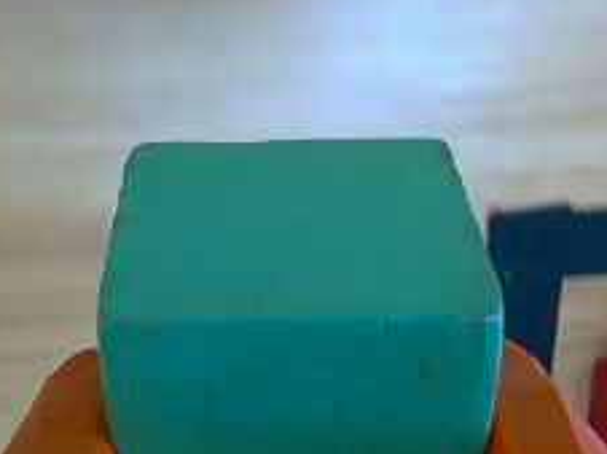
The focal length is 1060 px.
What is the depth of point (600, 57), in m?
0.24
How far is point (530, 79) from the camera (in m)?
0.24
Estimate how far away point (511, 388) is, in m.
0.12
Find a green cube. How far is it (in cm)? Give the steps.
Position in the image: (299, 294)
Endpoints: (103, 368), (498, 368)
Apparent size = 498 - 103 = 395 px
Actual size ≈ 3.9 cm
Depth = focal length * actual size / apparent size = 1060 * 3.9 / 395 = 10.5 cm
